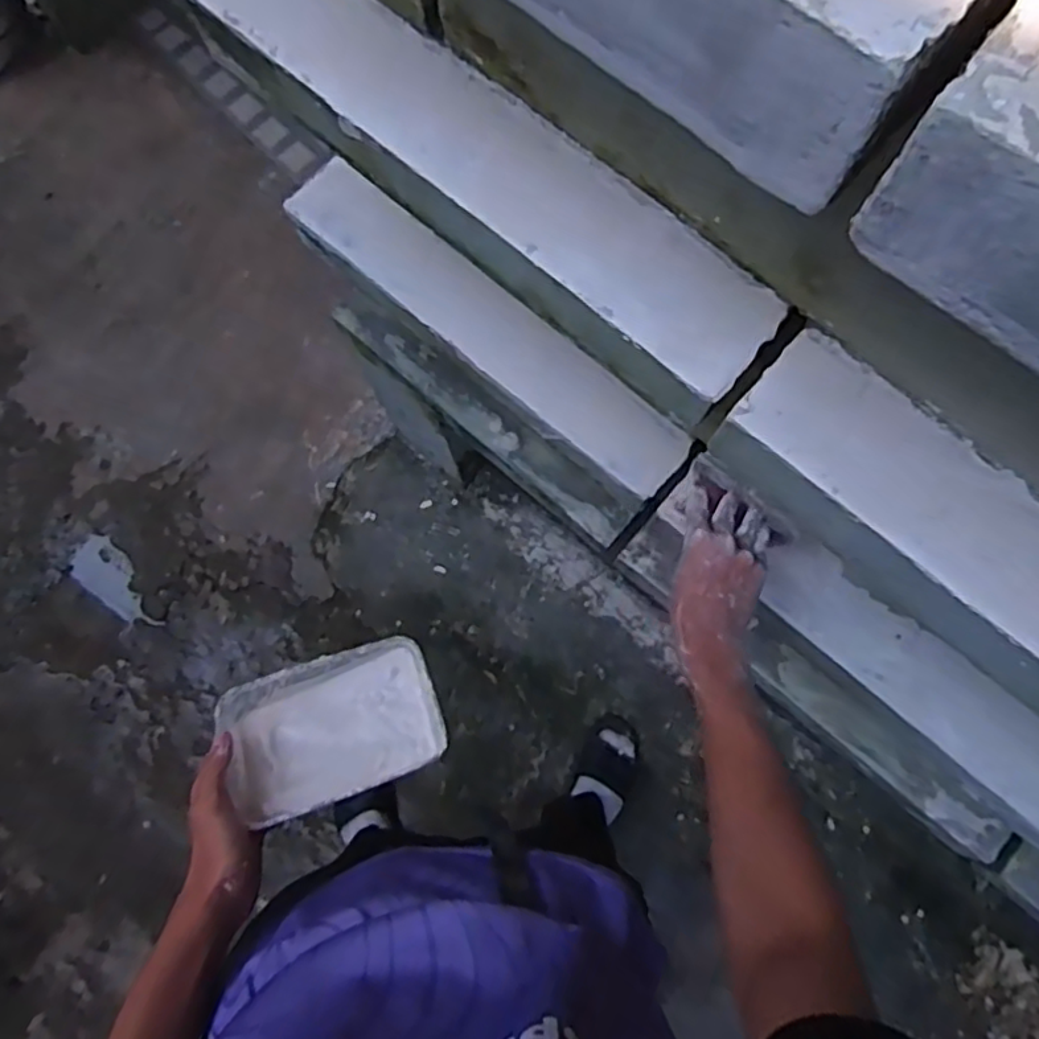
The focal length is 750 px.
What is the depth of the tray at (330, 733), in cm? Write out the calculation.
Opposite edges: (225, 782), (438, 702)
Actual size: about 18.4 cm
Size in pixels = sqrt((438 - 225)^2 + (782 - 702)^2) = 228 px
Depth = focal length * actual size / size in pixels = 750 * 18.4 / 228 = 60.5 cm
